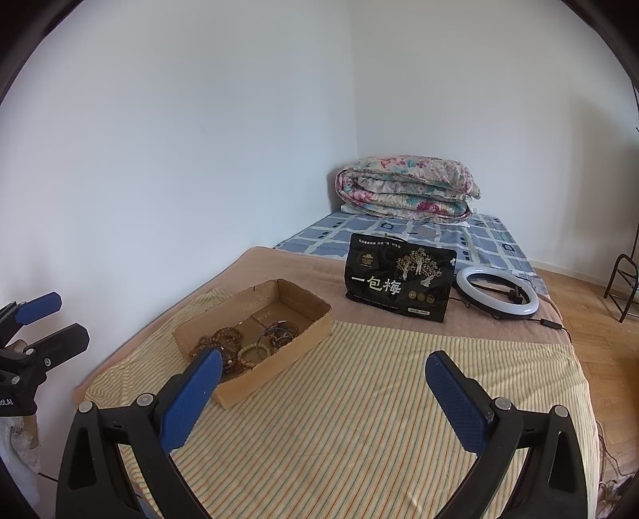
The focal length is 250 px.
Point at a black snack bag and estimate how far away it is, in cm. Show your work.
Pixel: (393, 274)
Edge pixels: (391, 311), (405, 241)
Span in the image = √((405 - 391)² + (311 - 241)²) = 71 px
Actual span ≈ 15.1 cm
Depth = focal length × actual span / span in the image = 250 × 15.1 / 71 = 53.2 cm
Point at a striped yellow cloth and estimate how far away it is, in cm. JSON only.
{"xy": [347, 435], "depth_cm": 28.0}
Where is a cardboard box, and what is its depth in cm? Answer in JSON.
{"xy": [271, 302], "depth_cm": 54.2}
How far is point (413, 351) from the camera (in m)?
0.403
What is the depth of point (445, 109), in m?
1.153
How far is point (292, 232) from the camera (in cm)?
105.2
